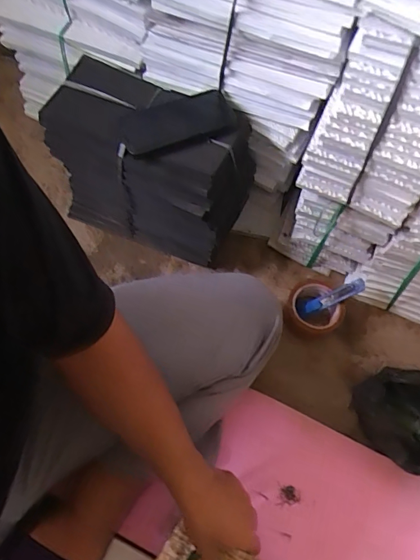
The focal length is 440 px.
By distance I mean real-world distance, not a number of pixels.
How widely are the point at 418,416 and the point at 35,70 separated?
2.813ft

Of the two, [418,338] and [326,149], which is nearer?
[326,149]

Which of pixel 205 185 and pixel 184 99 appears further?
pixel 184 99

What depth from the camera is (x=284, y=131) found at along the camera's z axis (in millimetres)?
654

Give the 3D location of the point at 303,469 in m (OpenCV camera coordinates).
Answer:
(0.140, 0.282, 0.650)

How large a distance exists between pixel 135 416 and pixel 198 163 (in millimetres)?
336

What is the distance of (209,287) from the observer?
24.26 inches

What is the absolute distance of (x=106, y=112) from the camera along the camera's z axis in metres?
0.620

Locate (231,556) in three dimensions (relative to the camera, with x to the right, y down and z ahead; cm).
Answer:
(2.8, 36.6, 57.5)

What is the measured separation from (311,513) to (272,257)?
1.358 feet

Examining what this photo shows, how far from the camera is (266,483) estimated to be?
0.645m

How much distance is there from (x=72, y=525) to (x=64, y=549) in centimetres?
2.6

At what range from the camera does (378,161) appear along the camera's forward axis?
524 millimetres

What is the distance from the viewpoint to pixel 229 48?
0.582 meters

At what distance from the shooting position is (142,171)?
0.608m

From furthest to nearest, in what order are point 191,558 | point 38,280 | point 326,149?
point 191,558, point 326,149, point 38,280

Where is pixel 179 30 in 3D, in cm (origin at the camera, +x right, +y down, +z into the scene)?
(-4.1, -33.6, 58.6)

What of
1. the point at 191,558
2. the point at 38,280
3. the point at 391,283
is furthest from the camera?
the point at 391,283

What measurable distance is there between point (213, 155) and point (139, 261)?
0.260m

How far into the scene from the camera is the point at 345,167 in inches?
21.77

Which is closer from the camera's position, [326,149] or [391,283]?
[326,149]

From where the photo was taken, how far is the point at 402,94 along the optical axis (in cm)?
45.3

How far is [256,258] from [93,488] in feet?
1.486
